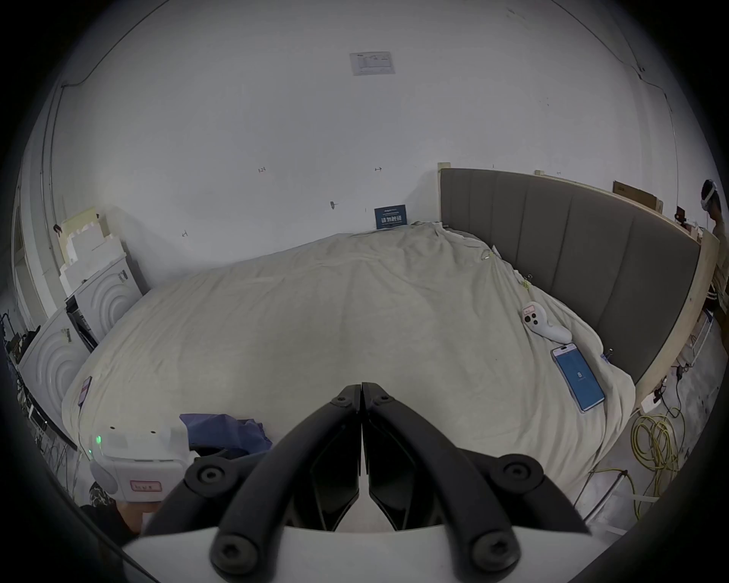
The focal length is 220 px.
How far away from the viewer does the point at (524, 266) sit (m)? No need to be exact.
around 0.51 m

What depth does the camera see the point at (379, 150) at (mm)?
around 971 mm

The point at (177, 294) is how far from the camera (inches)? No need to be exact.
around 33 in

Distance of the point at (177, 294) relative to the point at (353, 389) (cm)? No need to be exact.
around 123 cm

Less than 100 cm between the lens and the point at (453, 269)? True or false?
true

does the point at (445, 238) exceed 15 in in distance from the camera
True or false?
true

